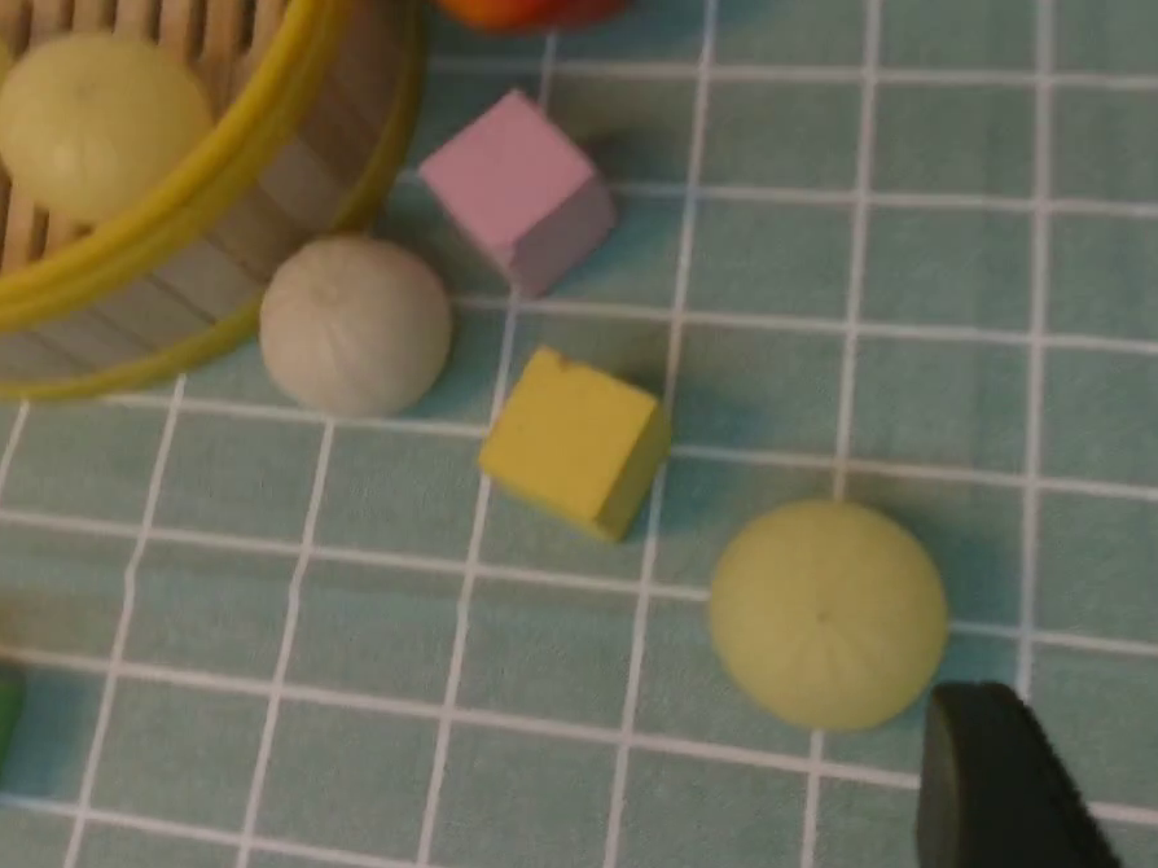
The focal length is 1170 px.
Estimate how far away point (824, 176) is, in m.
0.34
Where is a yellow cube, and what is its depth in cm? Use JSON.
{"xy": [577, 445], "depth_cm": 28.7}
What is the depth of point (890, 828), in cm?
28.5
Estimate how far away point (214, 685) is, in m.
0.32
